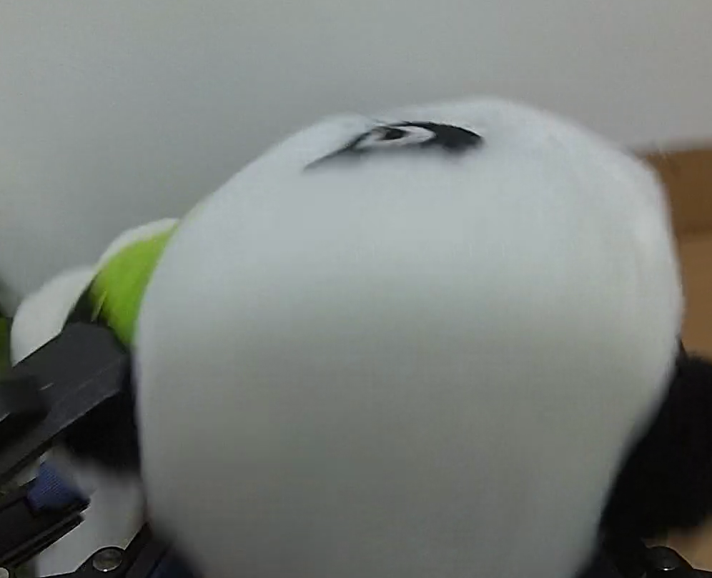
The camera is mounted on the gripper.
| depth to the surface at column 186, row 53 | 19.4 cm |
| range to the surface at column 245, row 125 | 22.5 cm |
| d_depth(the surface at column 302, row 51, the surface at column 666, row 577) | 13.9 cm |
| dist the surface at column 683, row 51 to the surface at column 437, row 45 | 13.4 cm |
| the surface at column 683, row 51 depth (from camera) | 16.0 cm |
